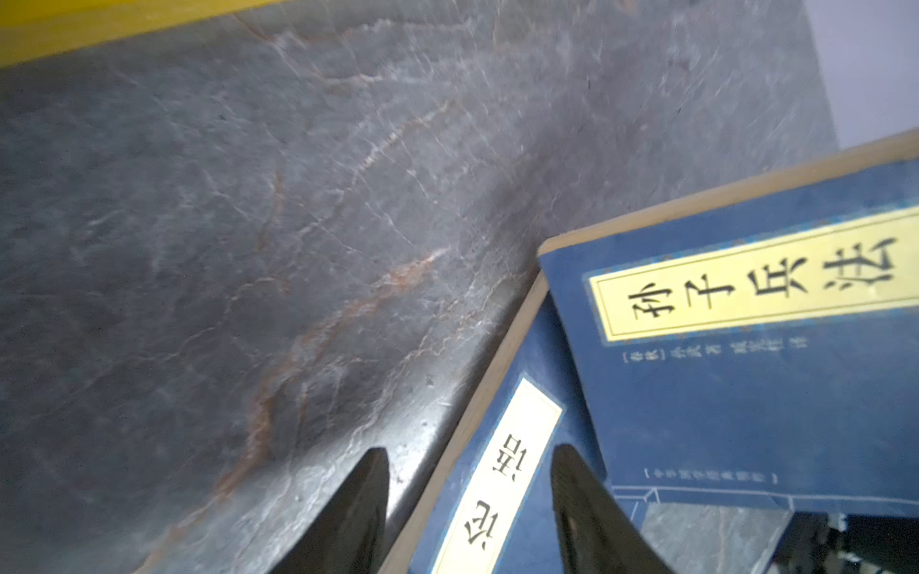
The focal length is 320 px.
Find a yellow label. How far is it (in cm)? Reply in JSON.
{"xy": [840, 268], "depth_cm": 9.8}
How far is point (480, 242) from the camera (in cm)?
16.4
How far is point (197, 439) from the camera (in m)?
0.112
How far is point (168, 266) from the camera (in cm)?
11.2
